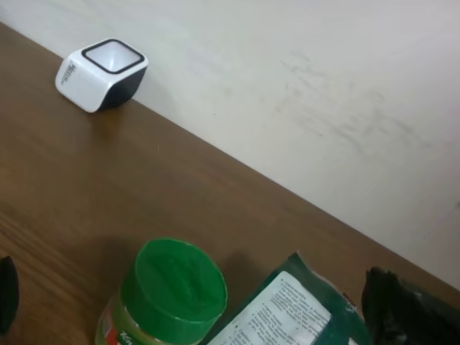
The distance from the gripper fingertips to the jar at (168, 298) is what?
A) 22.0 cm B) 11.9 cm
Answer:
B) 11.9 cm
